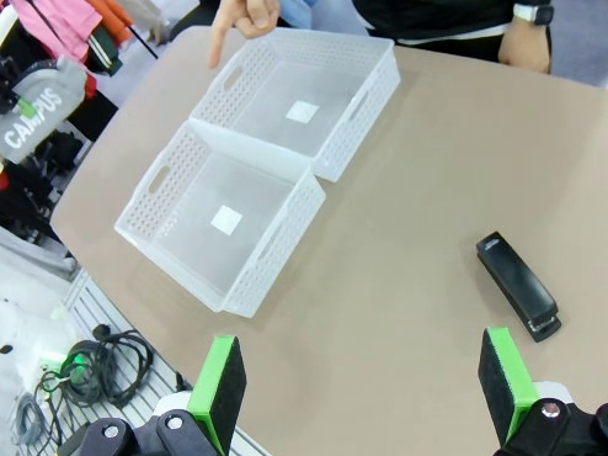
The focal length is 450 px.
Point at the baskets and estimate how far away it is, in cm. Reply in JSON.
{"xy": [158, 233], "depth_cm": 69.8}
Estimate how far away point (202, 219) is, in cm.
67.2
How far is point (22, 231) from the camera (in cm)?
234.2
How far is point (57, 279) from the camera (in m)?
1.81
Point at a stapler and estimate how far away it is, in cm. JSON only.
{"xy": [520, 285], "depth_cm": 40.2}
